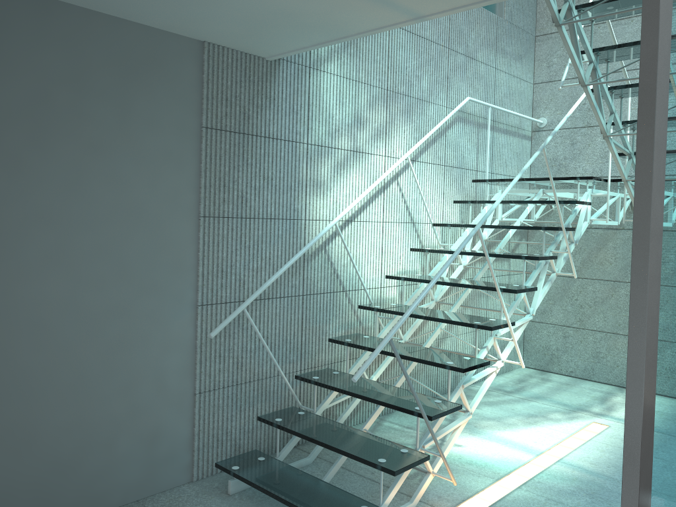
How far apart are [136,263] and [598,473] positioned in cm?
243

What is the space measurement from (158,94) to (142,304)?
0.89 metres

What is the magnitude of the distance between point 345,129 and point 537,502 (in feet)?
6.88

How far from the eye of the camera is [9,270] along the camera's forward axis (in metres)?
2.09

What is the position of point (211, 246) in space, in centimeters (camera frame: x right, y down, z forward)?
(-58, 6, 269)

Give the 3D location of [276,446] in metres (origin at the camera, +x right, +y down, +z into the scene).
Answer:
(-0.29, 1.00, 2.75)

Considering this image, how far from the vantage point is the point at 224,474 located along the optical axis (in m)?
2.76

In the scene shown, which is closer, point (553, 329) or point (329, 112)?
point (329, 112)

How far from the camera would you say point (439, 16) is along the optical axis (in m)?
2.21

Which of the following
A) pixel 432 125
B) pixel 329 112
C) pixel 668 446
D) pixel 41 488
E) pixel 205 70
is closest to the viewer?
pixel 668 446

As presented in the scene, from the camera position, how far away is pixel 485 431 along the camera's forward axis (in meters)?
3.44

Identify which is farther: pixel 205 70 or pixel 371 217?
pixel 371 217

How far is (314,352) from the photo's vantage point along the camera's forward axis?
321 centimetres

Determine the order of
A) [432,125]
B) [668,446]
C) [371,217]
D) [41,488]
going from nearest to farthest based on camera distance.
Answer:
[668,446] < [41,488] < [371,217] < [432,125]

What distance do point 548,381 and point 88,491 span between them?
348 centimetres

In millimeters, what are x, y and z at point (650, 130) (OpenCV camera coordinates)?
(522, -172, 978)

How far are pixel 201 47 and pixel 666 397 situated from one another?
2265 millimetres

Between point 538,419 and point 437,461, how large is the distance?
53.8 inches

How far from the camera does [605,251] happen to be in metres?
4.57

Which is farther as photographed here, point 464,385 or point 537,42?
point 537,42

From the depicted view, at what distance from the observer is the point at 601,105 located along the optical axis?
295 centimetres

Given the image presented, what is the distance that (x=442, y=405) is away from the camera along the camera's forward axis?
8.33 ft

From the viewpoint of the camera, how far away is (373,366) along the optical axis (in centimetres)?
358
